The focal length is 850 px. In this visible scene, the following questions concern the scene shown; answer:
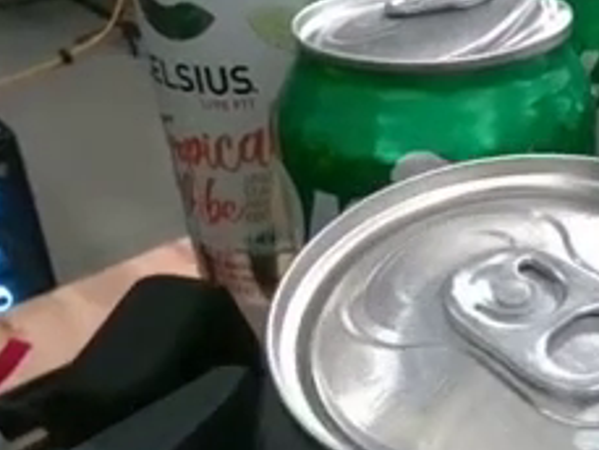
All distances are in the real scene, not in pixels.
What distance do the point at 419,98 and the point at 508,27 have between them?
0.86 inches

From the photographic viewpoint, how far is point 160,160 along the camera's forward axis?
2745mm

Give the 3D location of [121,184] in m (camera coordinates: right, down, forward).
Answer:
(-0.501, -0.115, 2.632)

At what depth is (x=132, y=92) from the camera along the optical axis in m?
3.263

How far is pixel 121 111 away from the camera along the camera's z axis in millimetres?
3121

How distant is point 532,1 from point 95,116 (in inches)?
119.84

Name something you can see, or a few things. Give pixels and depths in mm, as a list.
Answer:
- Diet Coke can (534,432): 76 mm

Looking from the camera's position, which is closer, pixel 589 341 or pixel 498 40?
pixel 589 341

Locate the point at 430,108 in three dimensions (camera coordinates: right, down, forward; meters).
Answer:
(0.023, -0.020, 0.148)

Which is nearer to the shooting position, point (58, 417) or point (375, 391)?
point (375, 391)

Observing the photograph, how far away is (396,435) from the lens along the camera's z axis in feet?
0.264

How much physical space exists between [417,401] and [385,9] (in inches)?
4.10

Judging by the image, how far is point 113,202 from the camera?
253.7cm

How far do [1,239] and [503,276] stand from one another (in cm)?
185.8

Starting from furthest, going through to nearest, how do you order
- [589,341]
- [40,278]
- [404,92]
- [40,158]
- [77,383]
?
[40,158] → [40,278] → [77,383] → [404,92] → [589,341]

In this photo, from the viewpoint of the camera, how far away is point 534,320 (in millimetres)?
86

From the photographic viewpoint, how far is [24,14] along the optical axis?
414.3 cm

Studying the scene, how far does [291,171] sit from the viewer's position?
17.1 centimetres
